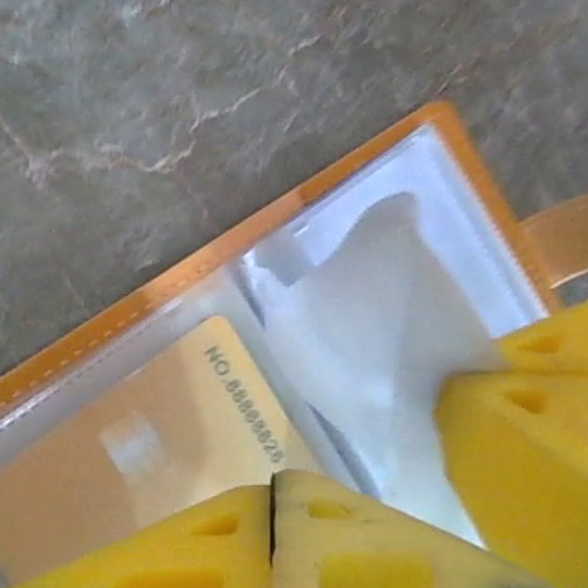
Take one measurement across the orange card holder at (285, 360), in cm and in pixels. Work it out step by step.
True size ≈ 5.4 cm
Edge pixels: (210, 244), (363, 482)
Size in the image = √((363 - 210)² + (482 - 244)²) = 283 px
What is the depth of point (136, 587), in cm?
7.0
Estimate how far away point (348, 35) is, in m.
0.18
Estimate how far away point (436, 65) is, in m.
0.20
